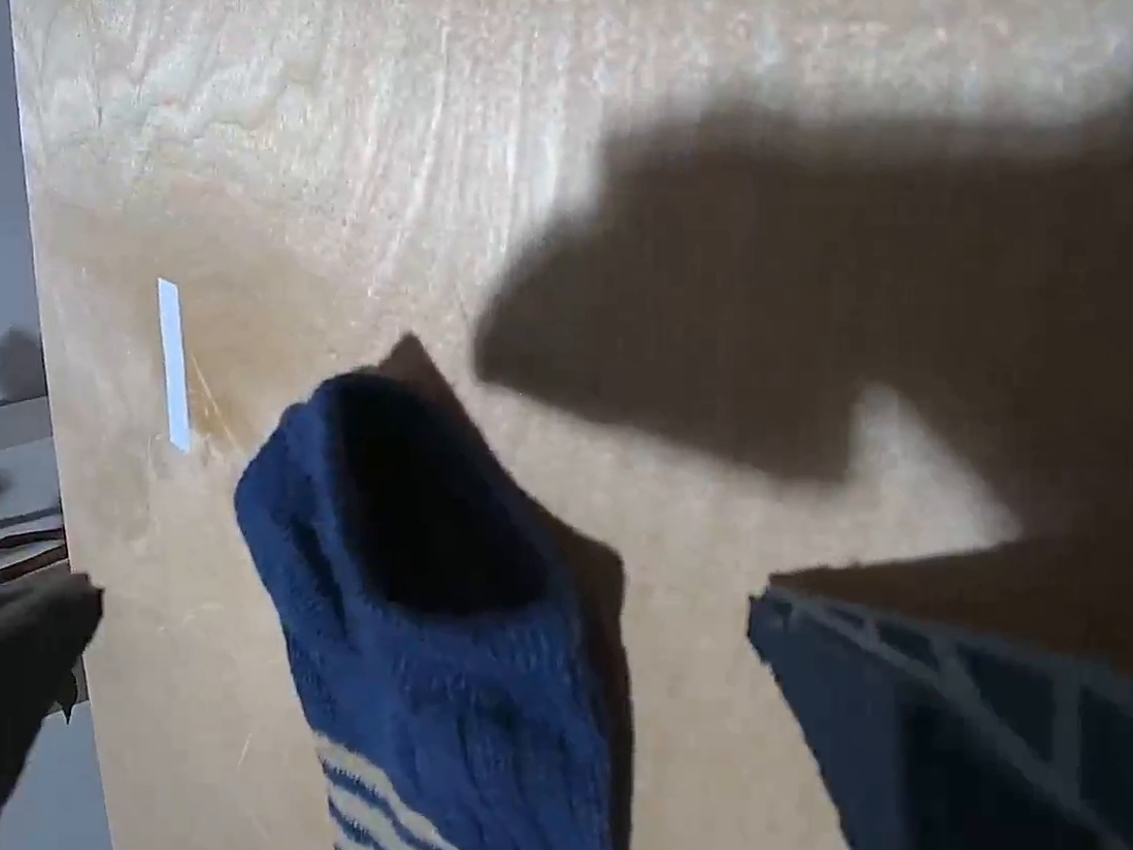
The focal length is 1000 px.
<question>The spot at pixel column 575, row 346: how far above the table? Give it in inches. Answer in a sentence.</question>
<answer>Its height is 0.0 inches.</answer>
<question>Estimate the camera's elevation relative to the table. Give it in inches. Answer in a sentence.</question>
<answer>The camera is at 3.9 inches.</answer>
